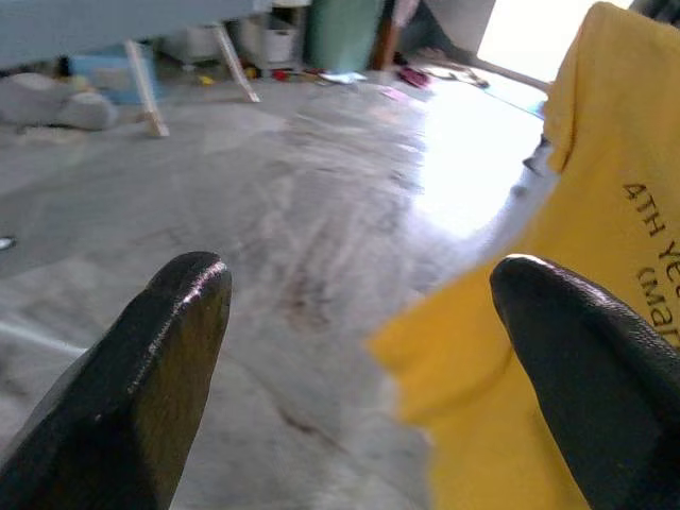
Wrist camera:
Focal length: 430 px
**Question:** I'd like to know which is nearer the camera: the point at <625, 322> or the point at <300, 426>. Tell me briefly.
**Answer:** Should be the point at <625, 322>.

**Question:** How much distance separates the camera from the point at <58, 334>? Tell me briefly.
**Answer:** Around 868 mm.

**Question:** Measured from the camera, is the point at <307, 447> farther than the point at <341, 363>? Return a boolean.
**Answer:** false

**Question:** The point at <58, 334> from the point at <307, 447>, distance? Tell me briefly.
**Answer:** About 553 mm.

